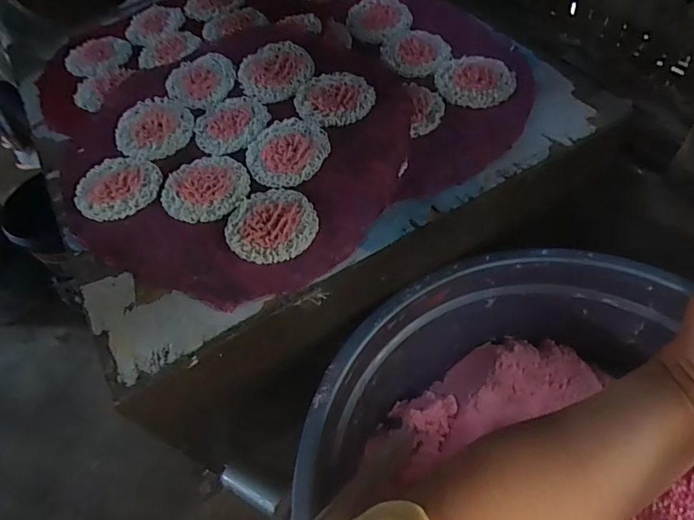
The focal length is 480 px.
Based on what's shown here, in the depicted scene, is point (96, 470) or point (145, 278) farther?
point (96, 470)

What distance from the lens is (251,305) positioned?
37.2 centimetres

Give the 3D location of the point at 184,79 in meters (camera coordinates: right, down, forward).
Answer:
(-0.181, -0.200, 0.533)

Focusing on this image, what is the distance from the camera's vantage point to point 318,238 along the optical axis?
1.328 ft

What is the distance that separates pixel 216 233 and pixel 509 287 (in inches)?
11.15

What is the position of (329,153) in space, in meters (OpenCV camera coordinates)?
(-0.016, -0.100, 0.453)

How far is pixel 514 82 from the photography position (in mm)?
493

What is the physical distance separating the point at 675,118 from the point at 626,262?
24.6 centimetres

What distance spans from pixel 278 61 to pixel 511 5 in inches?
17.24

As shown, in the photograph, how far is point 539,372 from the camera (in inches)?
19.50

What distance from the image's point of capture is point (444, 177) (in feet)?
1.43

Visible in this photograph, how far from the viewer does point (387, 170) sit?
419 millimetres

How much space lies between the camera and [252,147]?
1.538 ft

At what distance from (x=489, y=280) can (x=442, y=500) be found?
0.870ft

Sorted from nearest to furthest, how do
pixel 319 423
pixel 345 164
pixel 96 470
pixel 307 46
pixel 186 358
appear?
pixel 186 358 → pixel 319 423 → pixel 345 164 → pixel 307 46 → pixel 96 470

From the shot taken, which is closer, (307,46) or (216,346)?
(216,346)

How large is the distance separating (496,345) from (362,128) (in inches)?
10.80

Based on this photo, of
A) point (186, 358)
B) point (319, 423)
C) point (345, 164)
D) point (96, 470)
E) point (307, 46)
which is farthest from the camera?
point (96, 470)

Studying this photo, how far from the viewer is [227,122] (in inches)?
19.51

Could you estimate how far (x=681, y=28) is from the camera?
1.885 feet

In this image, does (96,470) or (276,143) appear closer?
(276,143)

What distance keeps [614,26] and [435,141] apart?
1.274ft

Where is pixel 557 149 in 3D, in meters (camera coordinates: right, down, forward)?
(0.194, -0.102, 0.443)
